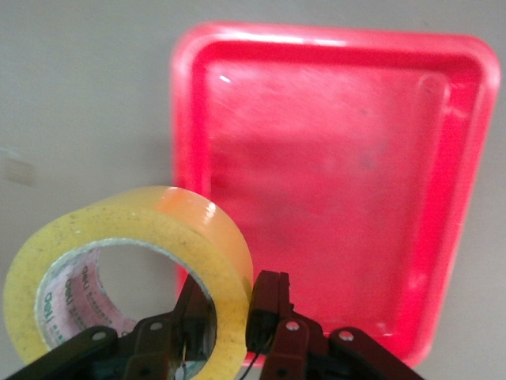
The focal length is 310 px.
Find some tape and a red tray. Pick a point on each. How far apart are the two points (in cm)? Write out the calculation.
Tape: pixel (126, 269), depth ≈ 32.8 cm
Red tray: pixel (332, 159), depth ≈ 29.0 cm
Gap in the image plane ≈ 24.0 cm
Depth gap = 32.8 - 29.0 = 3.8 cm
Distance = sqrt(gap in the image plane^2 + depth gap^2) = sqrt(24.0^2 + 3.8^2) = 24.3 cm
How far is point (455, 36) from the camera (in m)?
0.238
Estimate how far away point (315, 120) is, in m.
0.280
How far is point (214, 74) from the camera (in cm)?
26.9
